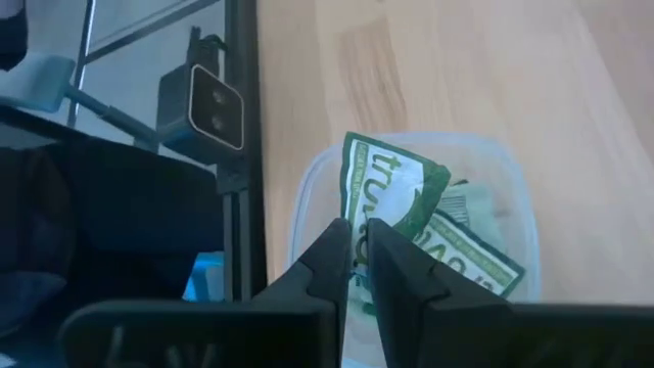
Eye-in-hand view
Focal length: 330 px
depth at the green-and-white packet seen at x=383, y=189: 115 mm.
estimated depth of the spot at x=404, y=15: 204 mm.
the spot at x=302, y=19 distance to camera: 236 mm.
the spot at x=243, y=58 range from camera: 240 mm.
